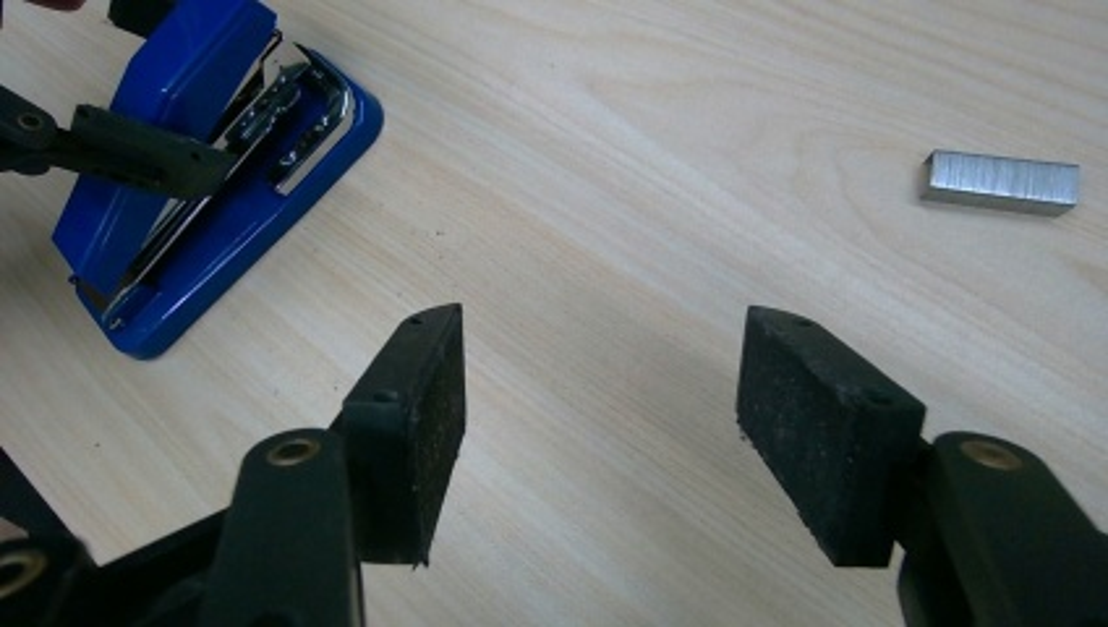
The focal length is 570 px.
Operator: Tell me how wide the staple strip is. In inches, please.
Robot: 0.6 inches.
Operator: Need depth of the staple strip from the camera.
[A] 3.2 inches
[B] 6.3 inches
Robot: [B]
